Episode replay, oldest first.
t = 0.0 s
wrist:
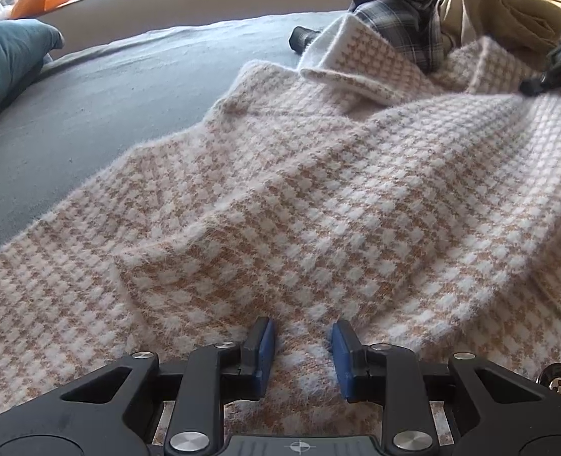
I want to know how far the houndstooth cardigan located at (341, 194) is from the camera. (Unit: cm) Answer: About 20.3 centimetres.
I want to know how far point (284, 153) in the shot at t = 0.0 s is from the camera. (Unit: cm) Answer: About 24.8 centimetres.
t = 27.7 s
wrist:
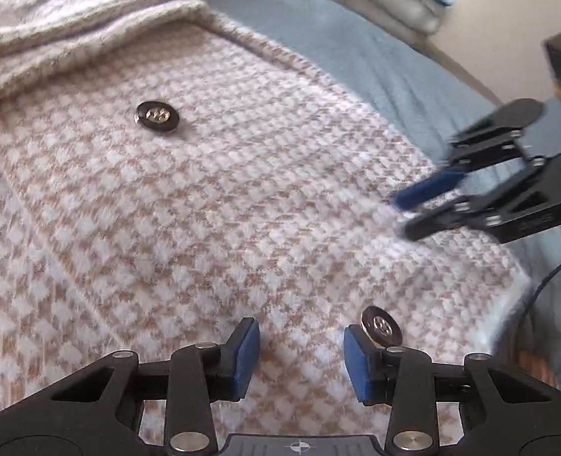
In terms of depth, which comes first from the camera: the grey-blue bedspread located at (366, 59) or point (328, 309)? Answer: Point (328, 309).
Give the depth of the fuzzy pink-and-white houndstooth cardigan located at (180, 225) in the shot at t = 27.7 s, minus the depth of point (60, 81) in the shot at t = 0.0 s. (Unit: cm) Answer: -38.0 centimetres.
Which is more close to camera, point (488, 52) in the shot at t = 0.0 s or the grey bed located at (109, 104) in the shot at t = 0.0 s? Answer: Point (488, 52) in the shot at t = 0.0 s.
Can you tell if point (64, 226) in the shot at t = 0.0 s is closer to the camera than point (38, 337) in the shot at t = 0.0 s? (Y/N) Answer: N.
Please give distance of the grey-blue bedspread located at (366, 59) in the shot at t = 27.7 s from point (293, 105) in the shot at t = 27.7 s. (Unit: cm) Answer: About 24.1 centimetres.
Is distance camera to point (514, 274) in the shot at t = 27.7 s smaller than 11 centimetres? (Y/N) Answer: N.
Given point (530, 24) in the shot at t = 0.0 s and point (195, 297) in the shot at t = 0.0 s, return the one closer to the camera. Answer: Point (195, 297) in the shot at t = 0.0 s.
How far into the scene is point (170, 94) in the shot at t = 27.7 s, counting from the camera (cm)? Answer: About 22.2 centimetres.
